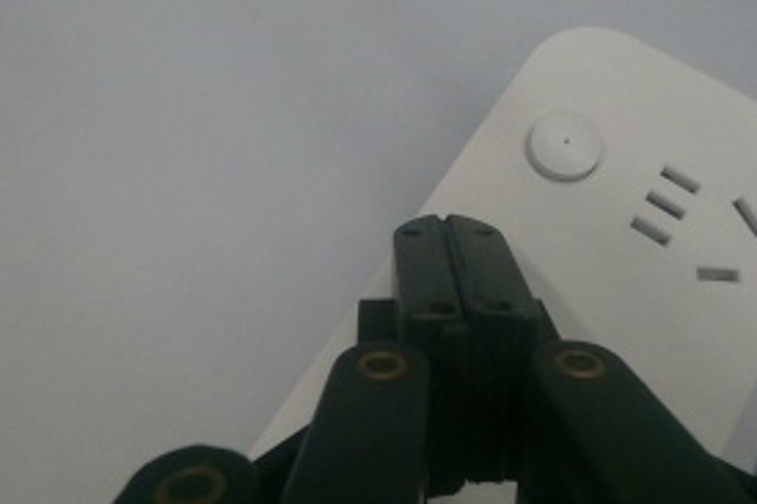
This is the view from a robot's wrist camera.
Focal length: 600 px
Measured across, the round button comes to 15 mm.
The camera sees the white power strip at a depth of 116 mm.
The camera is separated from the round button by 119 mm.
